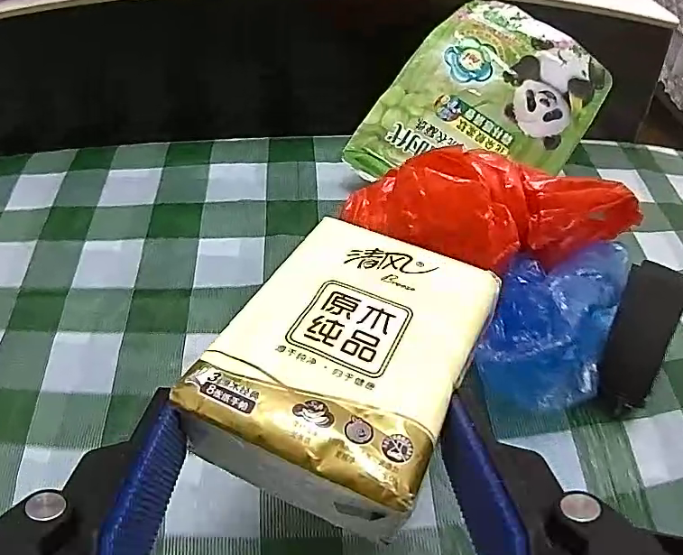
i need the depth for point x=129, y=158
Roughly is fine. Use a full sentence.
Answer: Measured from the camera, point x=129, y=158 is 31 cm away.
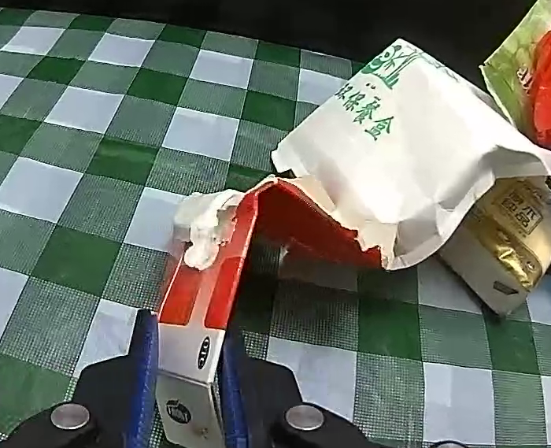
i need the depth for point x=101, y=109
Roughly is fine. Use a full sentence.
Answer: Measured from the camera, point x=101, y=109 is 23 cm away.
